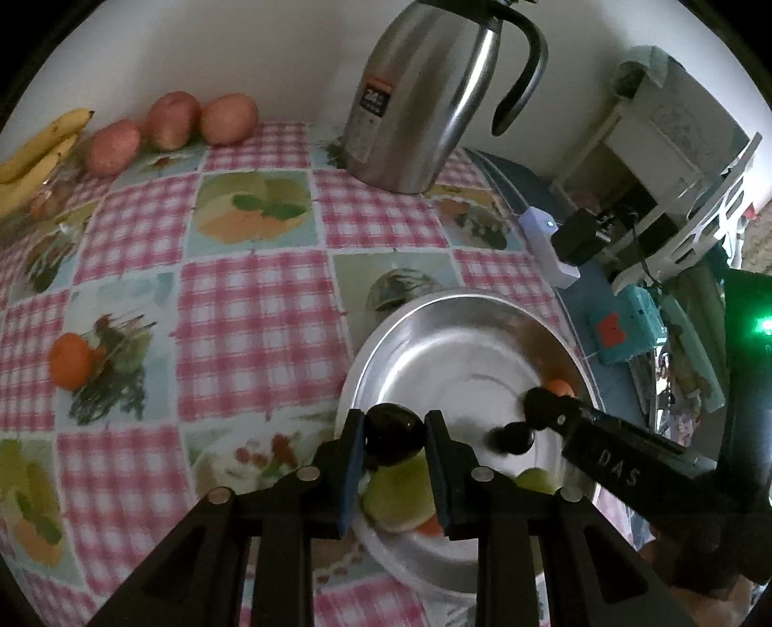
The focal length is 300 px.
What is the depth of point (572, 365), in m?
0.236
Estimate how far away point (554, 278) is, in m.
0.317
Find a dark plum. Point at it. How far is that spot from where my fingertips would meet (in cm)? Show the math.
Where the fingertips would meet: pixel (390, 416), depth ≈ 13.1 cm
Dark plum: pixel (392, 434), depth ≈ 11.6 cm
Forward = object depth − fingertip depth = 11.6 − 13.1 = -1.5 cm
Right of the fingertips ≈ 0.1 cm
Down from the fingertips ≈ 0.4 cm
Straight-line distance = √(forward² + right² + down²) = √((-1.5)² + 0.1² + 0.4²) = 1.6 cm
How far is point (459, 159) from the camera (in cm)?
39.2
